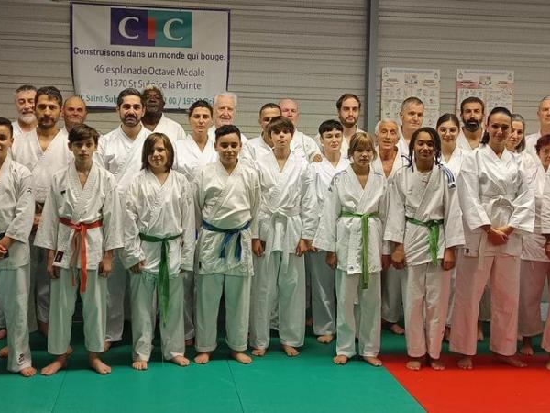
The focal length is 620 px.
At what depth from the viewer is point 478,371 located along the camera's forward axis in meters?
4.66

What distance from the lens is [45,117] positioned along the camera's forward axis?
4776 millimetres

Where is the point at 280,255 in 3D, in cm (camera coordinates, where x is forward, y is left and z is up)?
(506, -4, -40)

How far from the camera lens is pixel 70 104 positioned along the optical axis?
16.9ft

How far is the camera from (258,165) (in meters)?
5.12

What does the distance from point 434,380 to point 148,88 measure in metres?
3.35

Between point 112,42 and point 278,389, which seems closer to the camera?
point 278,389

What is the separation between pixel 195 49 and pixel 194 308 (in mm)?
3161

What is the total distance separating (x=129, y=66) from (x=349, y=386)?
438 centimetres

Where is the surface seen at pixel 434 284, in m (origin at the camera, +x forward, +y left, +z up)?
(4.61, -1.17, -0.57)

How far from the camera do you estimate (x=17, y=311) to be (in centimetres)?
428

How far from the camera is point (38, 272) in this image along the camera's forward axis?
5.17m

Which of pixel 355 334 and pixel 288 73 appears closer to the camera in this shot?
pixel 355 334

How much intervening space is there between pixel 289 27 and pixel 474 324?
13.6 ft

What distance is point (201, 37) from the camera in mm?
7014

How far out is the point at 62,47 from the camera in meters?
6.86

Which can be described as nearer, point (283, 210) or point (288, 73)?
point (283, 210)

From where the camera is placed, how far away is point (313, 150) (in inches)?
230

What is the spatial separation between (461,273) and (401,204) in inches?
27.8

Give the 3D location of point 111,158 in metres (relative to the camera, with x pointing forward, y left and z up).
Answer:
(4.96, 1.30, 0.38)

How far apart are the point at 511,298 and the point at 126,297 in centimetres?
321

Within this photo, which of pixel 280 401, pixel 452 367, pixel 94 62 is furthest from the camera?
pixel 94 62

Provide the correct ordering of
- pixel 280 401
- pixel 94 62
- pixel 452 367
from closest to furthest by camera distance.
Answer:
pixel 280 401 → pixel 452 367 → pixel 94 62
